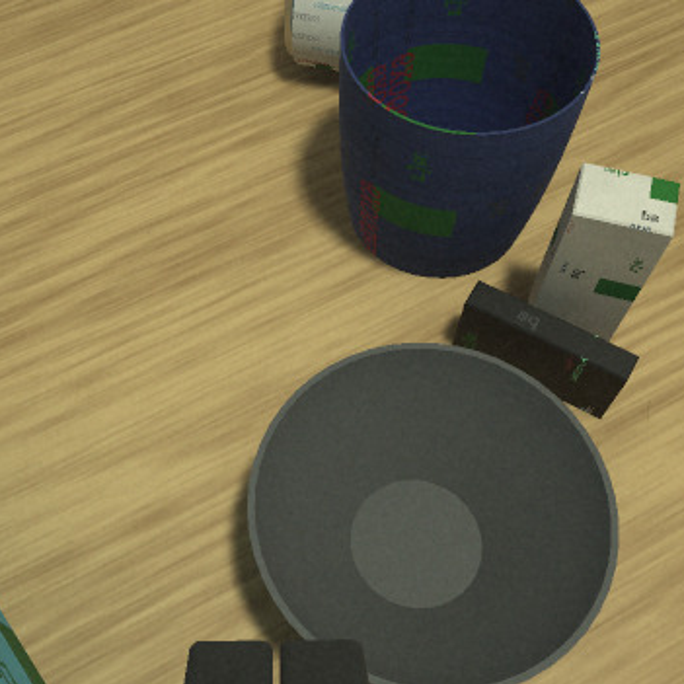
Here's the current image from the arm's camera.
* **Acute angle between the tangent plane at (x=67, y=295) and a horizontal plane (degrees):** 0
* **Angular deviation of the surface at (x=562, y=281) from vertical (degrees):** 0
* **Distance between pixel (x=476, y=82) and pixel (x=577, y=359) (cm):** 13.6
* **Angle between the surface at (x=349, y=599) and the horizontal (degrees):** 49
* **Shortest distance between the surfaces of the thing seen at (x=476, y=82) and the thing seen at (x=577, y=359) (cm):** 1.9
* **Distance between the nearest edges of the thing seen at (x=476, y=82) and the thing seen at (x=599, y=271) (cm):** 1.2
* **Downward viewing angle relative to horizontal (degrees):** 61
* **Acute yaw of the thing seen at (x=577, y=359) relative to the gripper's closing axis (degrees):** 33
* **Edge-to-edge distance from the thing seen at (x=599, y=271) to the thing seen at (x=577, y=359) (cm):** 0.7
